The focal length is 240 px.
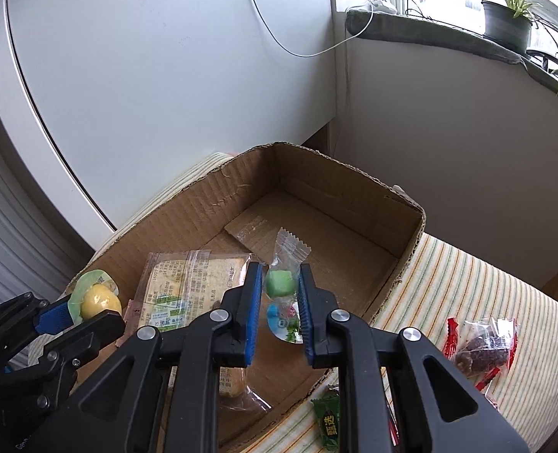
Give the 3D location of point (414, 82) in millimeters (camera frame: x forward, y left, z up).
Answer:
(411, -321, 332)

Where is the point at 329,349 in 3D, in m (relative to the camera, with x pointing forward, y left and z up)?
(0.070, -0.017, -0.041)

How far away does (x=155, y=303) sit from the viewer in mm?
145

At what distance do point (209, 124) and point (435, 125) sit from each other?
0.516 meters

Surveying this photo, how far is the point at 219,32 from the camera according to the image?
24.6 centimetres

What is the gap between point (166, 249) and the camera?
0.657 ft

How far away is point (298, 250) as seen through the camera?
11.8 centimetres

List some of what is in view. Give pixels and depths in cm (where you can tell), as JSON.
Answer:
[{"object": "striped cloth", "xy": [467, 275], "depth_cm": 16.8}, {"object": "packaged bread slice", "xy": [183, 279], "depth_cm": 15.7}, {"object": "small blue-and-white cup", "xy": [281, 325], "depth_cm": 15.1}, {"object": "clear packet", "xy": [483, 352]}, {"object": "green wrapped sweet", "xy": [327, 425]}, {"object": "open cardboard box", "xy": [352, 198], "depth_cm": 19.6}]

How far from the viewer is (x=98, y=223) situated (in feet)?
0.783

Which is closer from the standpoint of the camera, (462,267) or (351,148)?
(462,267)

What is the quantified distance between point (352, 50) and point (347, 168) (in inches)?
19.39

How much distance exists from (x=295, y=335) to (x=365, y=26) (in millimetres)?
572

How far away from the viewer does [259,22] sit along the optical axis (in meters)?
0.282

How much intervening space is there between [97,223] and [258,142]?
31.7 centimetres

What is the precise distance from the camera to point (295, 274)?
0.364 feet

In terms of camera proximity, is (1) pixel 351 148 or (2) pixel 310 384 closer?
(2) pixel 310 384

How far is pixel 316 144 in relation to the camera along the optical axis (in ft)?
2.320
